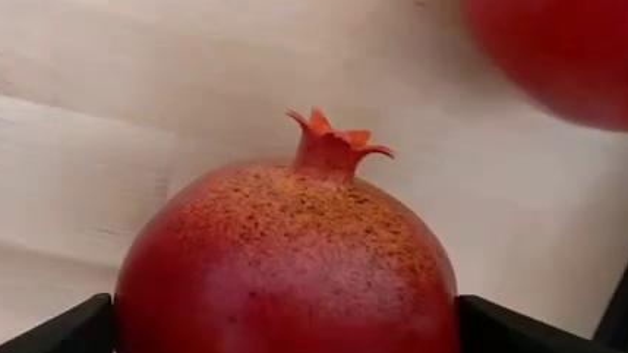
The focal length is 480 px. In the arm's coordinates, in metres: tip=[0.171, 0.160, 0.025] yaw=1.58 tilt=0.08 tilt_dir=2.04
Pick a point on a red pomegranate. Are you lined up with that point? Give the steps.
Red pomegranate: pixel (286, 333)
Going straight down, the gripper lands at: (291, 313)
Error right in the image ≈ -0.006 m
Error up in the image ≈ 0.011 m, after correcting for the viewing angle (in raw pixels, the point is below the landing spot)
Image right, in the arm's axes = (cos(yaw), sin(yaw)) = (cos(1.58), sin(1.58)) = (-0.009, 1.000)
Image up, in the arm's axes = (-sin(yaw), cos(yaw)) = (-1.000, -0.009)
Move = error right * image right + error up * image up = -0.006 * (-0.009, 1.000) + 0.011 * (-1.000, -0.009) = (-0.011, -0.006) m
New position = tip + move = (0.171, 0.160) + (-0.011, -0.006) = (0.160, 0.154) m
Length of the move = sqrt((-0.011)^2 + (-0.006)^2) = 0.013 m
Lined up (within 0.02 m)? 0.013 < 0.02, so yes
